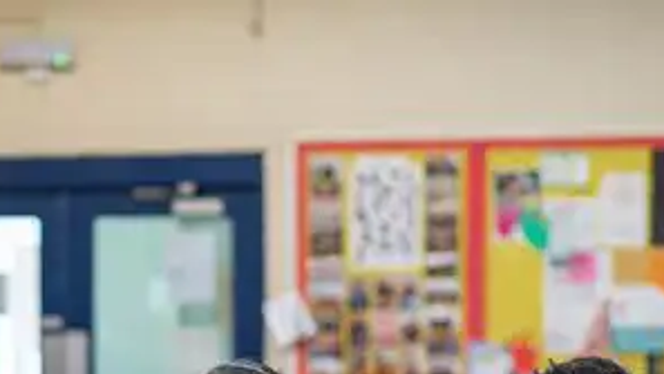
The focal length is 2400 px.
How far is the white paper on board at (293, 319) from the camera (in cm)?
1009.4
